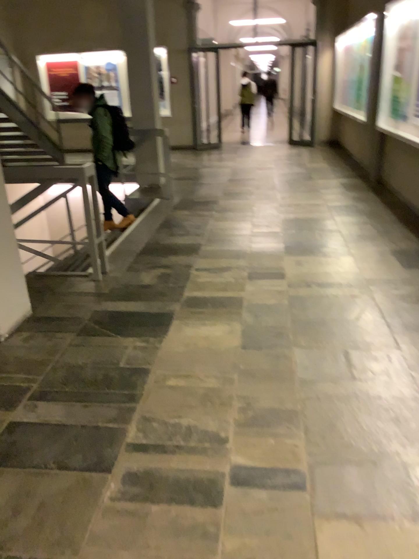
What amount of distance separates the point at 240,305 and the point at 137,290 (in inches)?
31.6

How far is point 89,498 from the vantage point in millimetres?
1719

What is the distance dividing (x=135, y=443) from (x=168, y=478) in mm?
247

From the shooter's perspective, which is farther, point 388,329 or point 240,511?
point 388,329

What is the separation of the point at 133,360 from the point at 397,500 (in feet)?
4.83

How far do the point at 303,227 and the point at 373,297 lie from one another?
163cm

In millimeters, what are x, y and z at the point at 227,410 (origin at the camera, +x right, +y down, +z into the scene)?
(85, 634, 2131)

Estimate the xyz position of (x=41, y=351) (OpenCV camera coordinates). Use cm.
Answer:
(-98, 46, 269)

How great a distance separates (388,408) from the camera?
2.13 metres

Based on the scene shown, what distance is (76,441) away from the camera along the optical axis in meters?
2.00

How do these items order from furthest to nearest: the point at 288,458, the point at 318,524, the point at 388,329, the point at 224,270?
the point at 224,270 → the point at 388,329 → the point at 288,458 → the point at 318,524

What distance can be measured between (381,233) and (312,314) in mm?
1855

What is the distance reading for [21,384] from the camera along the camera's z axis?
7.87 ft

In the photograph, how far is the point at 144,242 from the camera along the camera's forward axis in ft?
15.0

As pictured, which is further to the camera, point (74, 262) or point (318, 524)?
point (74, 262)

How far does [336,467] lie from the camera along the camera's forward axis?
71.2 inches

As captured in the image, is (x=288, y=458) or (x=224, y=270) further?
(x=224, y=270)

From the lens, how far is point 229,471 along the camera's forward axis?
1800 millimetres

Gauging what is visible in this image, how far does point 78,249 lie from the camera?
4082mm

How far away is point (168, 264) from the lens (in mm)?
3959

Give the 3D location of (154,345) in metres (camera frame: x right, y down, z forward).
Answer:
(-0.32, 0.42, 2.73)

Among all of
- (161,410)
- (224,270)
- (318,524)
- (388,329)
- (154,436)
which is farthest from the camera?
(224,270)

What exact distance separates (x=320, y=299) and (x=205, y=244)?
153 cm
